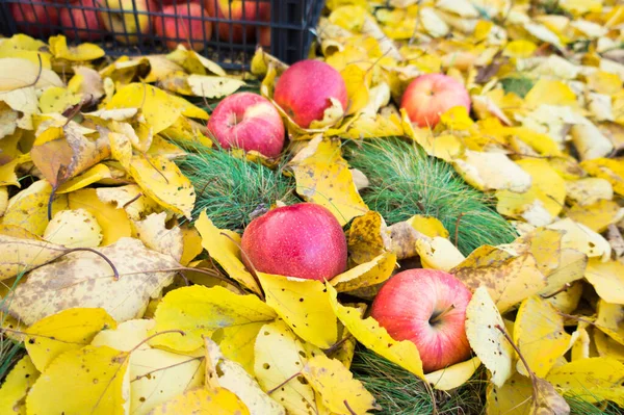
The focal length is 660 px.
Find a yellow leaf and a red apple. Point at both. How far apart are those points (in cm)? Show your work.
Yellow leaf: at (96, 282), depth ≈ 41.3 cm
Red apple: at (426, 314), depth ≈ 42.9 cm
Difference across the image ≈ 21.2 cm
Depth difference = 42.9 - 41.3 = 1.6 cm
Total distance = √(difference across the image² + depth difference²) = √(21.2² + 1.6²) = 21.3 cm
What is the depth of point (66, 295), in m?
0.405
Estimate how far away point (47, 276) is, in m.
0.409
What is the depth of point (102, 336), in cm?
39.4
